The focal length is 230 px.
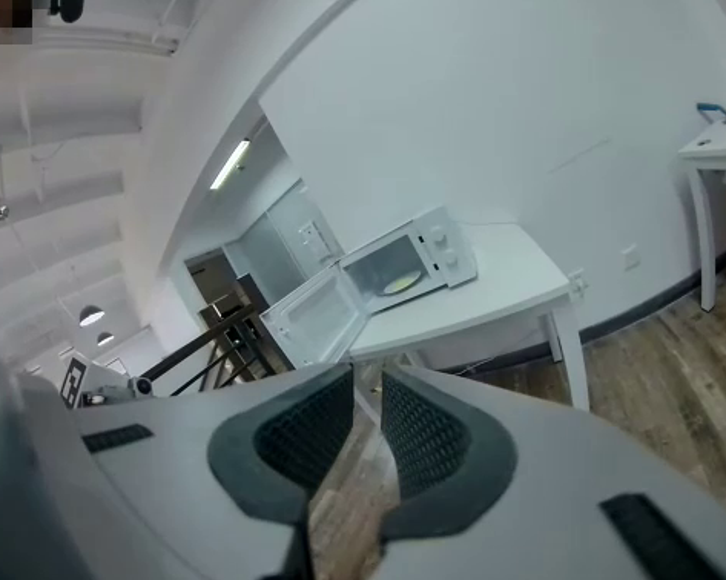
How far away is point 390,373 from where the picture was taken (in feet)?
0.341

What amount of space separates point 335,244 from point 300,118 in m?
2.735

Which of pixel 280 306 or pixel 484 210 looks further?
pixel 484 210

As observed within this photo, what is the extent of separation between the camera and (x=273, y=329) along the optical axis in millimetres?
588

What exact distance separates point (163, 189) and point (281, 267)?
275.5 centimetres

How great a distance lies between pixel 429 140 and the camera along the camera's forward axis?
86.3 centimetres

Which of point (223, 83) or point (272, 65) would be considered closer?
point (272, 65)

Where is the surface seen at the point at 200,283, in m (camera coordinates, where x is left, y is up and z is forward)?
(3.185, 0.050, 4.056)

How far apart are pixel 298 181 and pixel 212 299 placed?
2.855 metres

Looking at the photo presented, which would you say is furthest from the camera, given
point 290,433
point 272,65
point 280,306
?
point 272,65

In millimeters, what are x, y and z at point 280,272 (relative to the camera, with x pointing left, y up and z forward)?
(1713, 339, 4650)

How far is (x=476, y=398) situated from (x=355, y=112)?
1.238 meters

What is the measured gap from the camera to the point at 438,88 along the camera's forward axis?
73.2 centimetres

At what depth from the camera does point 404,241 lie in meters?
0.769

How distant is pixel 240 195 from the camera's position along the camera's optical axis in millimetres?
3730

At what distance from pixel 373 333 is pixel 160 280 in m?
4.484

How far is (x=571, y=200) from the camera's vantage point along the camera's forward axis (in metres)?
0.722

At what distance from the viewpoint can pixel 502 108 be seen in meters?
0.672

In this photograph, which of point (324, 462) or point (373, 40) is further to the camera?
point (373, 40)

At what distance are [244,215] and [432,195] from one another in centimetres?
435.7

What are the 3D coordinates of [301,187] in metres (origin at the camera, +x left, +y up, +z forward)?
(1.030, 1.661, 3.514)

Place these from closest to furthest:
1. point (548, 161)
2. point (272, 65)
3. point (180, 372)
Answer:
point (548, 161) < point (272, 65) < point (180, 372)

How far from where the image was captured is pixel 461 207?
0.949 meters
